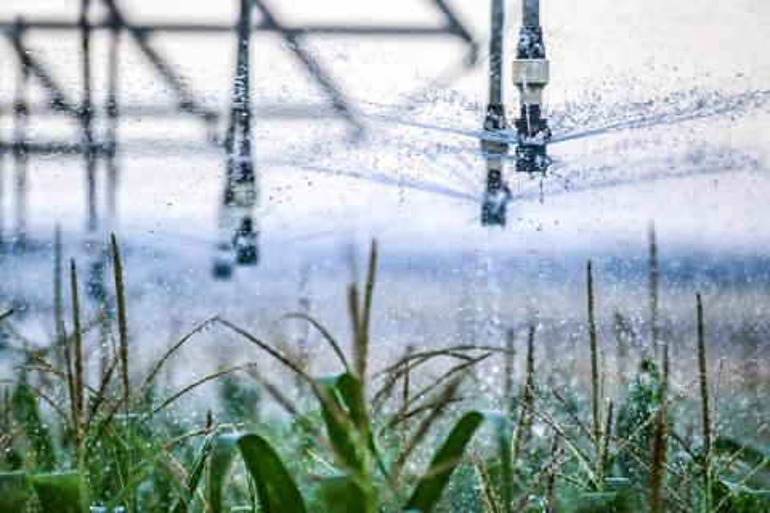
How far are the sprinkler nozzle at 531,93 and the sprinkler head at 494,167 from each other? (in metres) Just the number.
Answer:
0.19
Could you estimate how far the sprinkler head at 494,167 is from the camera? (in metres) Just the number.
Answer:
3.91
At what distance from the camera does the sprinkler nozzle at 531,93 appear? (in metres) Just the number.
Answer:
3.78
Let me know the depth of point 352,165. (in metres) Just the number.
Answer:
3.69
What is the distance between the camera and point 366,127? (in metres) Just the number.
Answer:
3.87
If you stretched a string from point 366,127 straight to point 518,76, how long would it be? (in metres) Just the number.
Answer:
0.30
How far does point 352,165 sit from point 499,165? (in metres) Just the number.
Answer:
0.35
